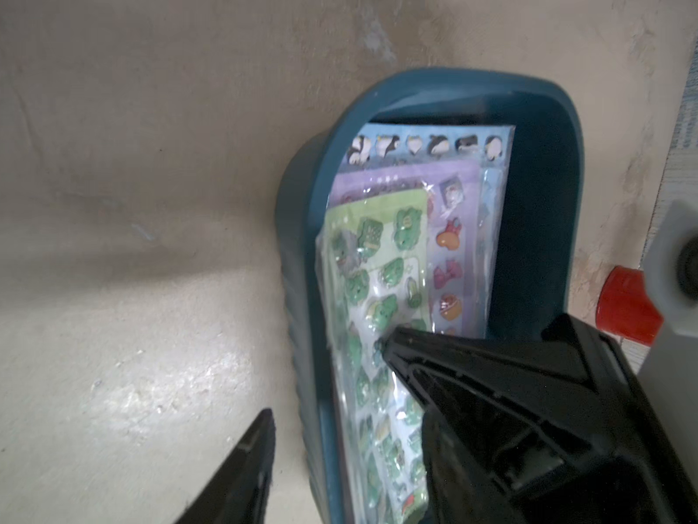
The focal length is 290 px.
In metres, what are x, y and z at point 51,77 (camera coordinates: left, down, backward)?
(0.094, -0.055, -0.091)

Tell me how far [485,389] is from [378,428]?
0.187ft

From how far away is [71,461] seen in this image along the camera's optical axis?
12.0cm

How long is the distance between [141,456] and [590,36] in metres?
0.410

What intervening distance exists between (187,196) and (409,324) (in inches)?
4.57

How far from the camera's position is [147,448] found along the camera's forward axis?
13.3cm

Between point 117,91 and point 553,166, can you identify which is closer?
point 117,91

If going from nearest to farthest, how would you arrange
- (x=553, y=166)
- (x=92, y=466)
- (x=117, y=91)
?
(x=117, y=91)
(x=92, y=466)
(x=553, y=166)

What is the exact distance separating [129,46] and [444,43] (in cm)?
15.3

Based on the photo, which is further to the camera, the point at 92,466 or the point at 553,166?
the point at 553,166

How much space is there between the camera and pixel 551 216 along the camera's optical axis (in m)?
0.165

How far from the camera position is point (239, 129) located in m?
0.121

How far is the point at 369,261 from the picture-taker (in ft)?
0.429

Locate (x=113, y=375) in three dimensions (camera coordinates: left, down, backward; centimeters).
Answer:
(9.4, 4.2, -12.0)

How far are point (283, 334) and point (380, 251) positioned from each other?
0.066 meters

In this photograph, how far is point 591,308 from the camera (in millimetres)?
383

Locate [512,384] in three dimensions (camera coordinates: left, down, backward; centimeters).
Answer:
(-6.6, 4.6, -12.0)

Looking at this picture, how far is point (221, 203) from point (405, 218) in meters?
0.082

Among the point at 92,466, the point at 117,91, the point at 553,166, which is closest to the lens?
the point at 117,91

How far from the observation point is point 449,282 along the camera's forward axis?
0.164m

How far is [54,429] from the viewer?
114 millimetres

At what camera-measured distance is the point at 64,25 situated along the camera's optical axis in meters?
0.090
